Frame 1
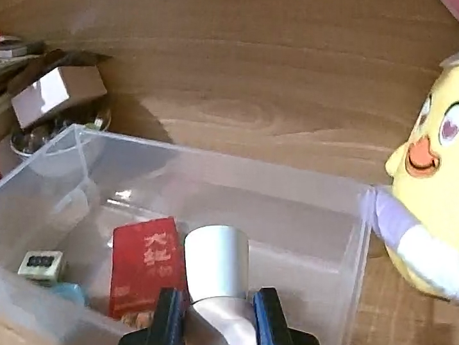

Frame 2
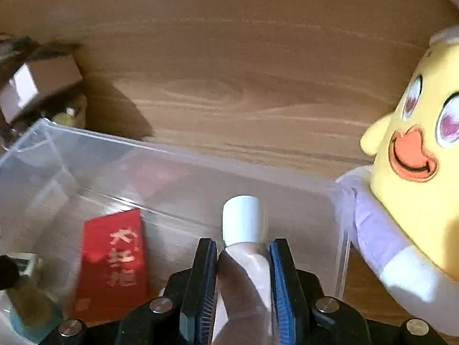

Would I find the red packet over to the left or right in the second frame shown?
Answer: left
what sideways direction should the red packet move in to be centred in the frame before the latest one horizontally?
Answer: right
